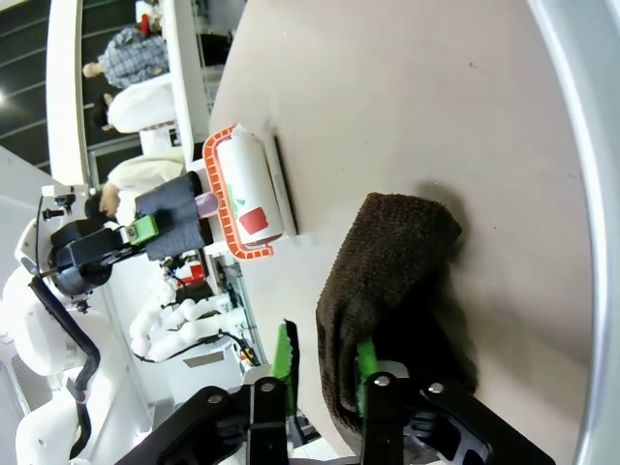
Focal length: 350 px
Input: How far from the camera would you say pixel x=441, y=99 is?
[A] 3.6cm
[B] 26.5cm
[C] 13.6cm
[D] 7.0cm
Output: C
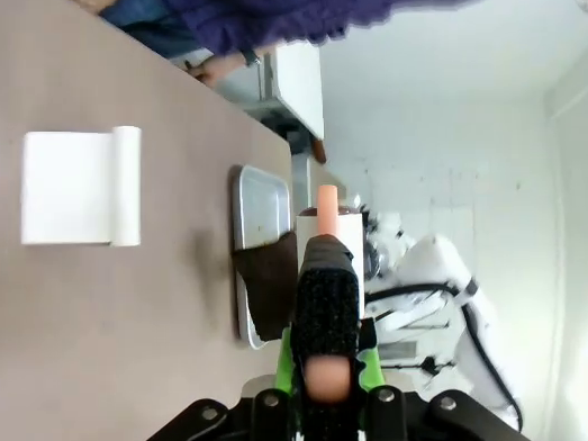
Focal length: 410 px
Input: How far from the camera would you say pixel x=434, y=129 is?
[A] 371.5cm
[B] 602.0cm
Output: A
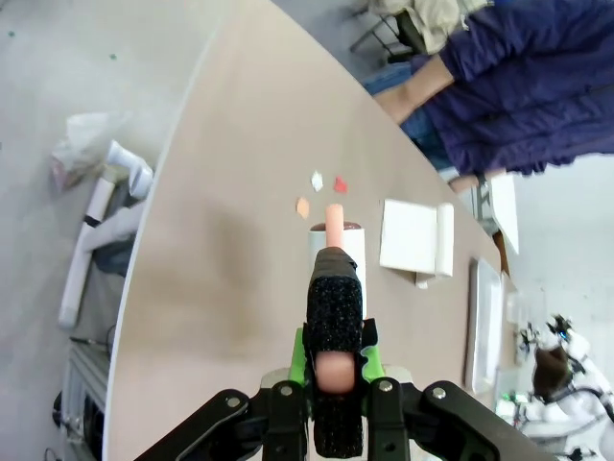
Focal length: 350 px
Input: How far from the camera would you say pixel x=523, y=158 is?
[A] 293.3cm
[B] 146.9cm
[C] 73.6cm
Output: C
